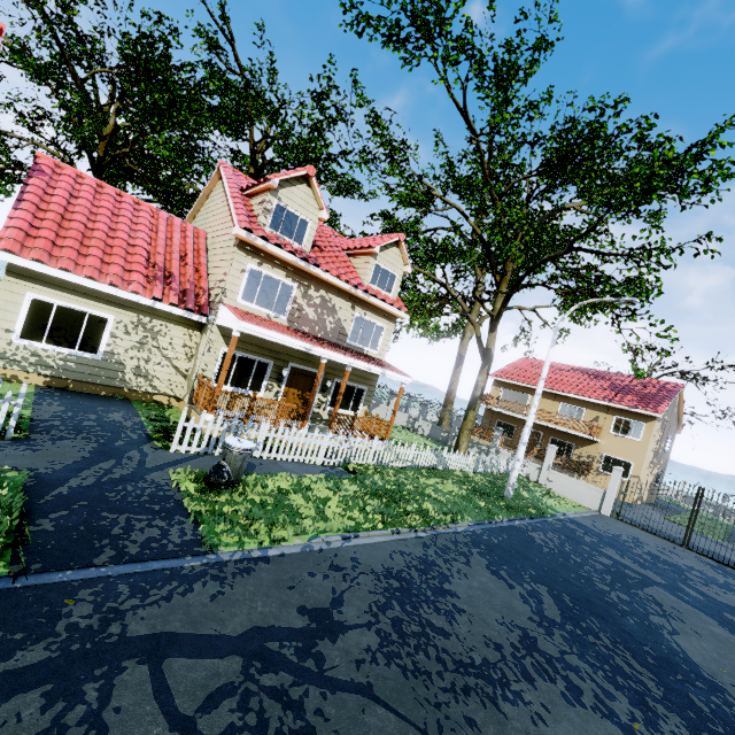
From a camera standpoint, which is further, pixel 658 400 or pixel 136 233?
pixel 658 400

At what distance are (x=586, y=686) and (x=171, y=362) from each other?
1290cm

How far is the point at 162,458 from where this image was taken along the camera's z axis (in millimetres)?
8188

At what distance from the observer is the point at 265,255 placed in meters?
12.9

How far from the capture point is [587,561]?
10.6m

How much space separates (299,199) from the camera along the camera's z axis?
13258 mm

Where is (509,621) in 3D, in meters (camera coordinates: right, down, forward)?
(2.37, 4.25, 6.14)

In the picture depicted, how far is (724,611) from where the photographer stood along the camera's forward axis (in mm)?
9859

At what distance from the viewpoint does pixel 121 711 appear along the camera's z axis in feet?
9.96

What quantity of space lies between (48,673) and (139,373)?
33.1 ft

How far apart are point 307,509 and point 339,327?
897 centimetres

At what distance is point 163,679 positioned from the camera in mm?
3408

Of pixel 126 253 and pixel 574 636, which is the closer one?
pixel 574 636

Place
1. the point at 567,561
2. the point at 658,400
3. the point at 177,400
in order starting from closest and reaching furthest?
1. the point at 567,561
2. the point at 177,400
3. the point at 658,400

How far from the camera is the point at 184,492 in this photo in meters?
6.86

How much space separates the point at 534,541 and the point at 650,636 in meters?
3.77

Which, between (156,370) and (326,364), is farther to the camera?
(326,364)

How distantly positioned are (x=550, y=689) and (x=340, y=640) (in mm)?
2883

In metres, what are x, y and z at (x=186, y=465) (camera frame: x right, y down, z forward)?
(-4.05, 2.20, 8.22)

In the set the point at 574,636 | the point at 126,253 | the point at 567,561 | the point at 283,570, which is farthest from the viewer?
the point at 126,253

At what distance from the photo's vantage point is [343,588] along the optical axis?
5.67 meters

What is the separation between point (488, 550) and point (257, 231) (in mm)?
11632

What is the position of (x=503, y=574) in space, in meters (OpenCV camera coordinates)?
(2.93, 4.47, 7.92)
